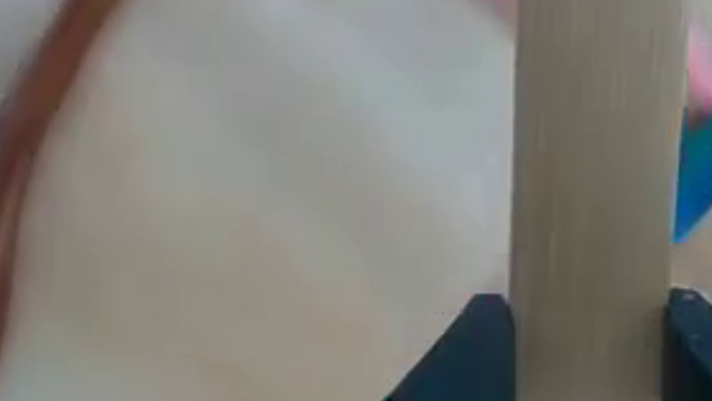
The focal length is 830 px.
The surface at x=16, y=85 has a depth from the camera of 8.5 inches.
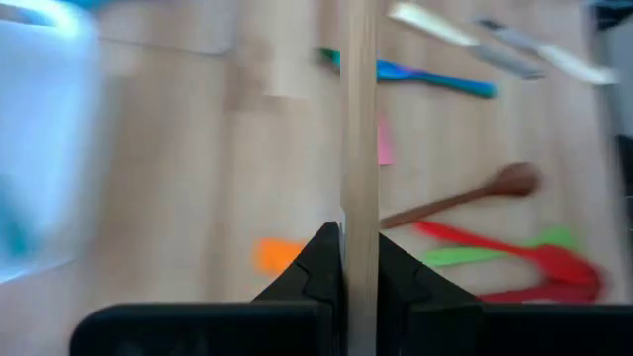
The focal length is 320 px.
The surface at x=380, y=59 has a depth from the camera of 14.6 inches.
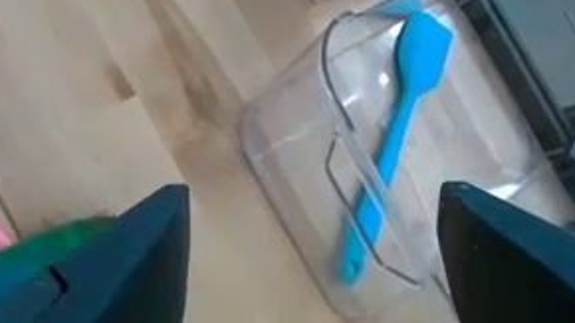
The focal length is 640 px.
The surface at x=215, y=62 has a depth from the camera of 14.7 inches.
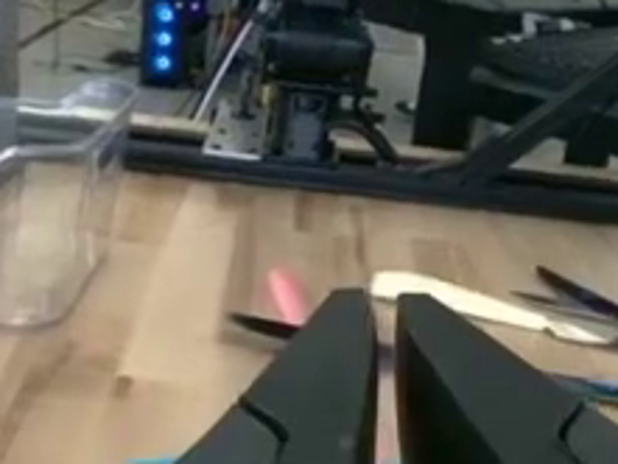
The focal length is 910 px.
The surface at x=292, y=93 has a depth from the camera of 25.9 inches.
